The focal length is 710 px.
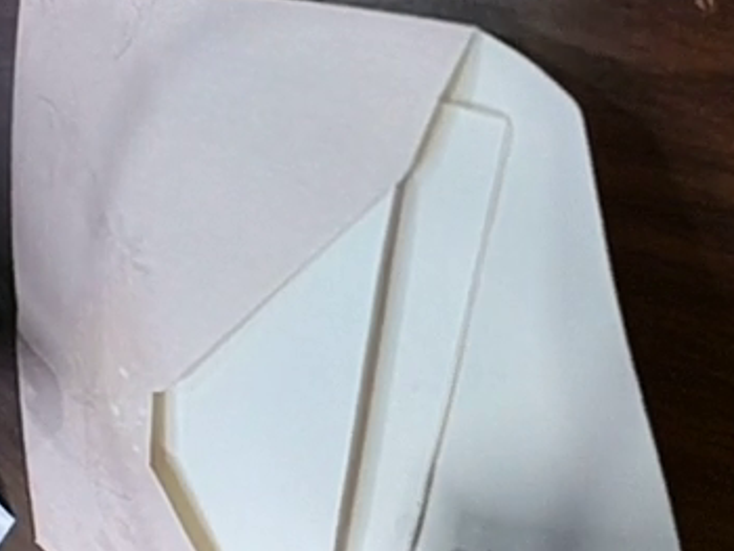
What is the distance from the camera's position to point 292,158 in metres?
0.100

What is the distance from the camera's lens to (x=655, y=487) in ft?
0.277

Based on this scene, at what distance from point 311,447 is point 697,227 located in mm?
68

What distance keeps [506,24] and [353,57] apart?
0.072 ft

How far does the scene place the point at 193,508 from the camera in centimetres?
13.4

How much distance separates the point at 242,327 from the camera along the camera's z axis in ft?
0.374

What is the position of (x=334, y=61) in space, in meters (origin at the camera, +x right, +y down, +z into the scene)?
(-0.005, -0.030, 0.096)

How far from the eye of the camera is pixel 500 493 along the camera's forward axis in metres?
0.096

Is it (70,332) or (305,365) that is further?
(70,332)

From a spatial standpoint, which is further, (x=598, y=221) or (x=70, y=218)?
(x=70, y=218)

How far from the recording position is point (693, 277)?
78mm

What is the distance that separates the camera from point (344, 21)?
9.4 cm

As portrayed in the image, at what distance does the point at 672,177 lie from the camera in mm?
77

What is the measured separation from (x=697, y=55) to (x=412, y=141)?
0.122ft

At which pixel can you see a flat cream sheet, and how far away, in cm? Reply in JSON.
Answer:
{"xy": [344, 434], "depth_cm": 10.8}

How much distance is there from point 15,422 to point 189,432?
0.279ft

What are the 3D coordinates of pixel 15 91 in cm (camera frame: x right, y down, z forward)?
(-8.1, -4.1, 14.5)

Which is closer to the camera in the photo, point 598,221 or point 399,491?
point 598,221
